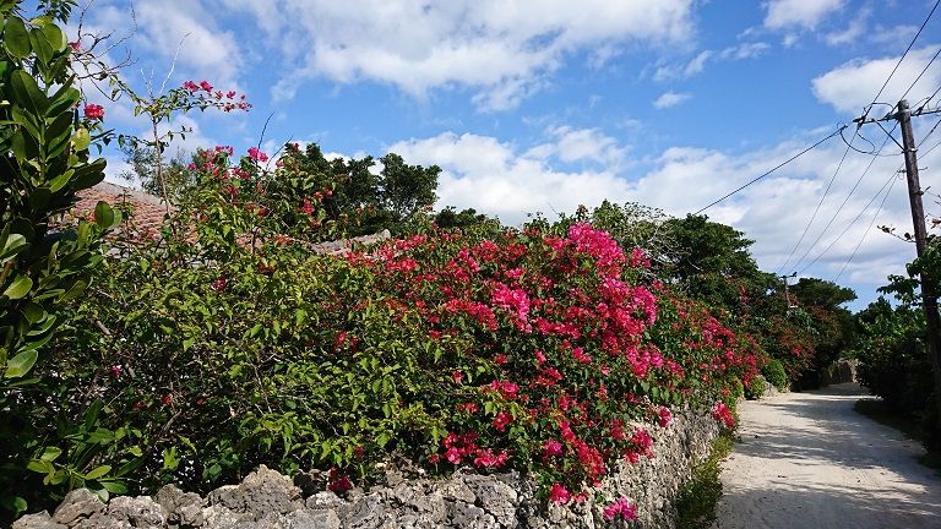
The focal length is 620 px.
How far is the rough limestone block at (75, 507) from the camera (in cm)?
235.7
